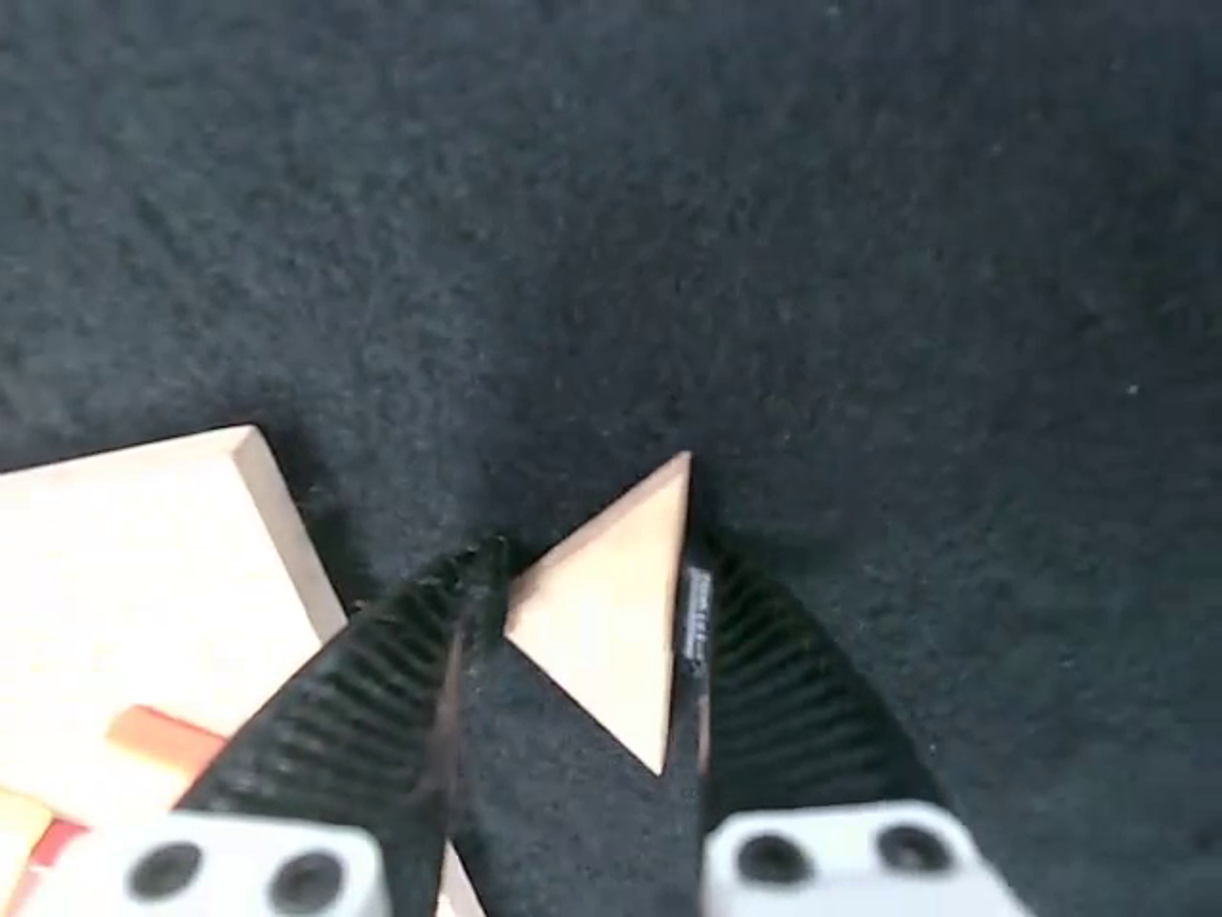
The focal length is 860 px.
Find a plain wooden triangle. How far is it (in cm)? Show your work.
Location: (592, 616)
Opposite edges: (515, 599), (673, 613)
Size in pixels = √((673 - 515)² + (613 - 599)²) = 159 px
Actual size ≈ 2.1 cm
Distance = focal length × actual size / size in pixels = 860 × 2.1 / 159 = 11.4 cm
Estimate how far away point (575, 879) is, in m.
0.14
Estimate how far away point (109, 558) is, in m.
0.11
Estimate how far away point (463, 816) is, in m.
0.14
